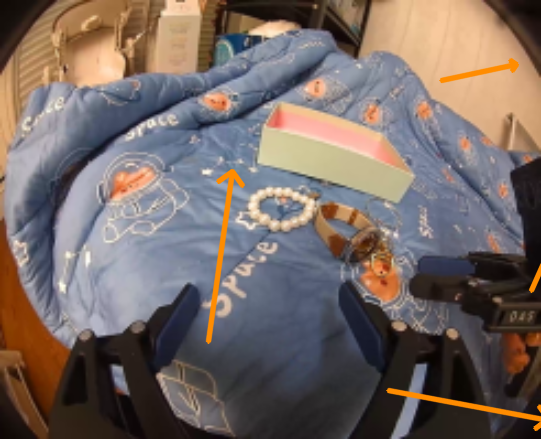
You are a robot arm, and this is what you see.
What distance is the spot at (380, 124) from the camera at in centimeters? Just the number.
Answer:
37.7
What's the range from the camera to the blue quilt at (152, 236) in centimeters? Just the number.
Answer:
13.1
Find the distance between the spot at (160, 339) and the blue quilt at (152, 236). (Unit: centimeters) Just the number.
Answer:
8.6
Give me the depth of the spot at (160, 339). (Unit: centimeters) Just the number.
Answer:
6.6
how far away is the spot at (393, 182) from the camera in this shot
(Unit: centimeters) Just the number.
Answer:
22.4
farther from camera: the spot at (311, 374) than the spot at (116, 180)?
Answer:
No.
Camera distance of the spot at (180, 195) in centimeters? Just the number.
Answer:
16.6
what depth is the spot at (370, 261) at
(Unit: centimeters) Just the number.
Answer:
16.5
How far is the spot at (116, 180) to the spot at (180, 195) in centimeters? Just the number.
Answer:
7.0
